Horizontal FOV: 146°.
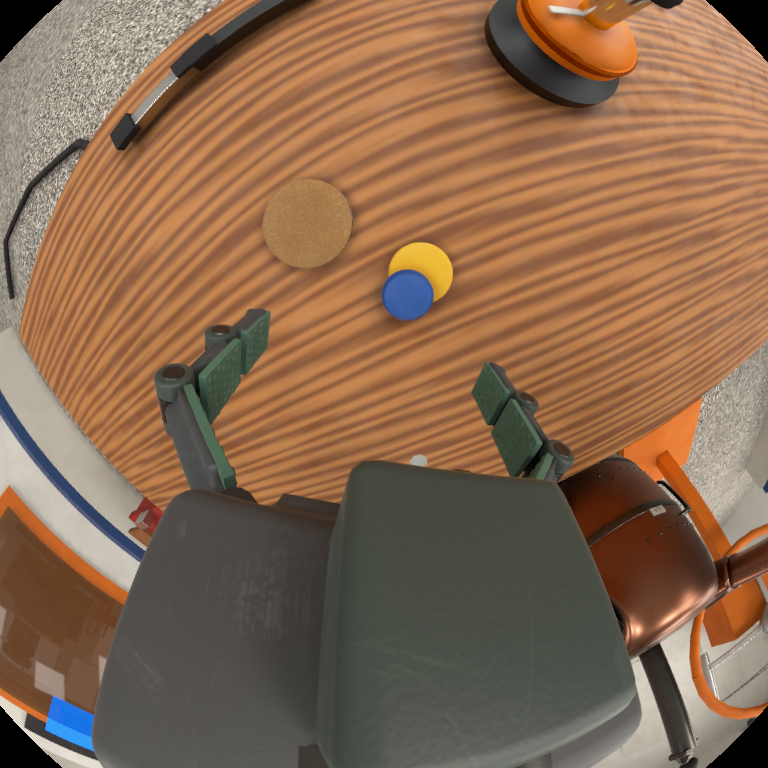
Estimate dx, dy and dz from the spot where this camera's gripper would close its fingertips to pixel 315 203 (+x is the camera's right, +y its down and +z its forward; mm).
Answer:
(-68, -172, 99)

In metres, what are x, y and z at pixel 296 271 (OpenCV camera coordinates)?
(-0.100, -0.128, 0.318)

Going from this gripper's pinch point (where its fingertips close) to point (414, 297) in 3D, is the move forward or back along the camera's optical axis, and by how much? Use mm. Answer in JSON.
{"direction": "forward", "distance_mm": 135}

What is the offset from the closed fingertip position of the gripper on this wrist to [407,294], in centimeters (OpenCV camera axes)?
(2.8, -7.8, 13.4)

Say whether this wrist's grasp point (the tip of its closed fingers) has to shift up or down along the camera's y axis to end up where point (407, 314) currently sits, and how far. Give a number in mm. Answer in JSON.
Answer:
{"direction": "up", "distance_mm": 59}

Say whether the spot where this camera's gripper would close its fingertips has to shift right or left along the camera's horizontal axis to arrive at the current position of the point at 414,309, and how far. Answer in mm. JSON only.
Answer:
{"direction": "right", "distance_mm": 36}

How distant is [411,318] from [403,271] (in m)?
0.05

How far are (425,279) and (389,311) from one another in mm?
52

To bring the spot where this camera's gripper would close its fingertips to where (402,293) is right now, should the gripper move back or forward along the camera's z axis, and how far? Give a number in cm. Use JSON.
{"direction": "forward", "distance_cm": 13.4}

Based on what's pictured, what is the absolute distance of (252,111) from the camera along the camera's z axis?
21.4cm

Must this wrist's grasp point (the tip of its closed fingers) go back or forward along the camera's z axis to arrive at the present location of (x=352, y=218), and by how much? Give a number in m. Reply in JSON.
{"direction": "forward", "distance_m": 0.114}

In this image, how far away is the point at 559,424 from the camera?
0.42 m

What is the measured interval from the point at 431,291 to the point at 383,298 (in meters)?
0.05

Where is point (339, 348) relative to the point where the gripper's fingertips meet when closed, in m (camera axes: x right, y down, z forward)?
(-0.051, -0.028, 0.196)

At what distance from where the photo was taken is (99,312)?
13.24 inches

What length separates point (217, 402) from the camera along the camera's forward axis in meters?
0.11

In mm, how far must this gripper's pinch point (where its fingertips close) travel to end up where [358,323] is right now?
189

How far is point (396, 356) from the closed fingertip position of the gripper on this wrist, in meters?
0.20

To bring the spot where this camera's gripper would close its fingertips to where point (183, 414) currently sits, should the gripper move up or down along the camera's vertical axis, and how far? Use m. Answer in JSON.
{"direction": "down", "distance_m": 0.026}

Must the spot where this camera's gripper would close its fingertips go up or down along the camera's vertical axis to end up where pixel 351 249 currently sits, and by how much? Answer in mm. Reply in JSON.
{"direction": "up", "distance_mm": 130}
